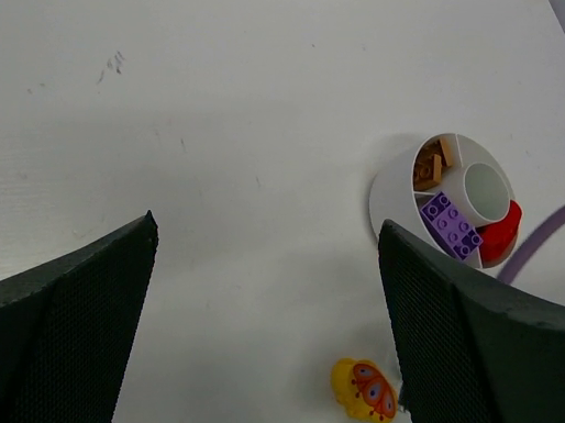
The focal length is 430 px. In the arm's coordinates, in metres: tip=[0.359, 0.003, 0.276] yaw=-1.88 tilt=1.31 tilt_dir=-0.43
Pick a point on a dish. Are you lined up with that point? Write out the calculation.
Dish: at (388, 198)
Spot straight below the gripper: (156, 303)
Offset right in the image: about 0.217 m
Offset up in the image: about 0.115 m
Image right, in the arm's axes = (cos(yaw), sin(yaw)) = (cos(-1.88), sin(-1.88)) = (-0.304, -0.953)
Image up, in the arm's axes = (-sin(yaw), cos(yaw)) = (0.953, -0.304)
Move = offset right * image right + offset up * image up = 0.217 * (-0.304, -0.953) + 0.115 * (0.953, -0.304) = (0.044, -0.242) m
Target = tip + move = (0.359, 0.003) + (0.044, -0.242) = (0.403, -0.239) m
Length of the move = sqrt(0.044^2 + (-0.242)^2) = 0.246 m
Lined up (within 0.02 m)? 0.246 >= 0.02, so no
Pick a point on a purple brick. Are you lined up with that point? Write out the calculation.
Purple brick: at (451, 226)
Spot straight below the gripper: (156, 303)
Offset right in the image: about 0.250 m
Offset up in the image: about 0.075 m
Image right, in the arm's axes = (cos(yaw), sin(yaw)) = (cos(-1.88), sin(-1.88)) = (-0.304, -0.953)
Image up, in the arm's axes = (-sin(yaw), cos(yaw)) = (0.953, -0.304)
Move = offset right * image right + offset up * image up = 0.250 * (-0.304, -0.953) + 0.075 * (0.953, -0.304) = (-0.005, -0.261) m
Target = tip + move = (0.359, 0.003) + (-0.005, -0.261) = (0.354, -0.258) m
Length of the move = sqrt((-0.005)^2 + (-0.261)^2) = 0.261 m
Lined up (within 0.02 m)? 0.261 >= 0.02, so no
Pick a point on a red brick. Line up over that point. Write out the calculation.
Red brick: at (500, 235)
Spot straight below the gripper: (156, 303)
Offset right in the image: about 0.309 m
Offset up in the image: about 0.071 m
Image right, in the arm's axes = (cos(yaw), sin(yaw)) = (cos(-1.88), sin(-1.88)) = (-0.304, -0.953)
Image up, in the arm's axes = (-sin(yaw), cos(yaw)) = (0.953, -0.304)
Move = offset right * image right + offset up * image up = 0.309 * (-0.304, -0.953) + 0.071 * (0.953, -0.304) = (-0.026, -0.316) m
Target = tip + move = (0.359, 0.003) + (-0.026, -0.316) = (0.333, -0.313) m
Length of the move = sqrt((-0.026)^2 + (-0.316)^2) = 0.317 m
Already lined up (within 0.02 m)? 0.317 >= 0.02, so no
